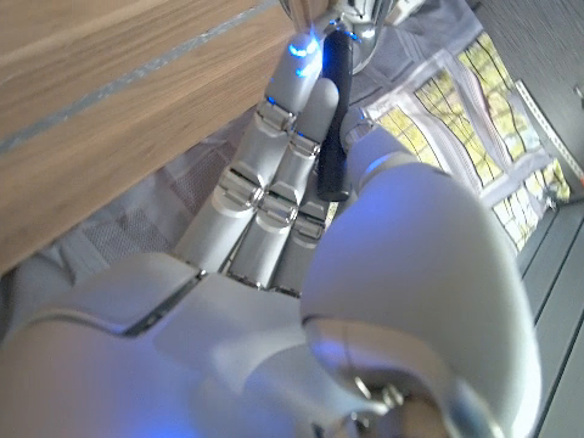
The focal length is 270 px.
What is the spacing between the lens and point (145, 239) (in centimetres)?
58.4

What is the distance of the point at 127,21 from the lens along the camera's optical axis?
0.319 metres

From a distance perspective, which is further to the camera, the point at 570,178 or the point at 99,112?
the point at 570,178

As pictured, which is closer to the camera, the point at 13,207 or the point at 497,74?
the point at 13,207

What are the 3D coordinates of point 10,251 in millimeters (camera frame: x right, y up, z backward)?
(-511, -56, -528)

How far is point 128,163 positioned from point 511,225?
1.054 meters

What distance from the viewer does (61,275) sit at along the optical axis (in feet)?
1.722

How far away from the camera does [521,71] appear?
1.731 meters

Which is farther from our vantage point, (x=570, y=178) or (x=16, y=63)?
(x=570, y=178)

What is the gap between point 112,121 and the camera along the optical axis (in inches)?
16.83

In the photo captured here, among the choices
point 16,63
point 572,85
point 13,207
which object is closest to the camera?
point 16,63

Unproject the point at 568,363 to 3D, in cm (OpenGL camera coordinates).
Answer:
(132.5, -63.8, -117.8)

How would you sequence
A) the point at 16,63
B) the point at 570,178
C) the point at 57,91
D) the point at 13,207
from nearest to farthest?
1. the point at 16,63
2. the point at 57,91
3. the point at 13,207
4. the point at 570,178

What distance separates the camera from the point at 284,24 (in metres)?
0.508

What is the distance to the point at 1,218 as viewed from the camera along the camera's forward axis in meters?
0.446

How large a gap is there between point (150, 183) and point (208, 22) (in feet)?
1.126

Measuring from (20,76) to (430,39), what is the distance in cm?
97.7

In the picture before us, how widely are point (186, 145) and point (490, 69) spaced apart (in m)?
0.970

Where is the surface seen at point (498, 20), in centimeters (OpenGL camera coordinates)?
(134.1, 119.1, -169.8)

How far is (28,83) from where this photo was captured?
1.005 ft

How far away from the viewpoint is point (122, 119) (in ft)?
1.440

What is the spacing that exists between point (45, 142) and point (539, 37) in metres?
2.379

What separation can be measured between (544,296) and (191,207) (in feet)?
6.803
